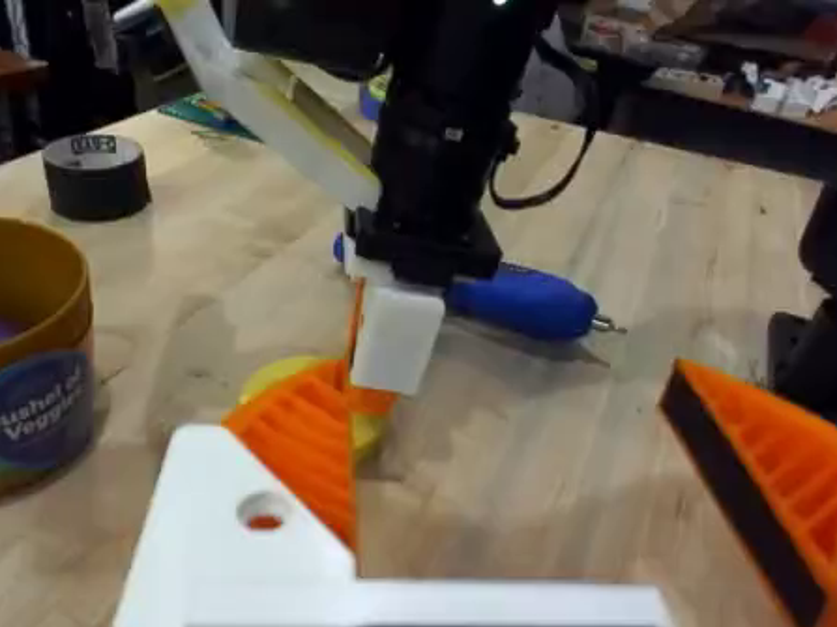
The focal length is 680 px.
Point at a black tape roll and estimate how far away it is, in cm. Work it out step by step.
Pixel: (94, 176)
Opposite edges: (48, 185), (146, 170)
Apparent span = √((146 − 48)² + (185 − 170)²) = 99 px
Physical span ≈ 8.2 cm
Depth = focal length × physical span / apparent span = 680 × 8.2 / 99 = 56.3 cm
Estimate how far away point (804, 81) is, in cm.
167.1
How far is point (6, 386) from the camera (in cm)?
29.9
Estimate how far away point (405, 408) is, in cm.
42.6
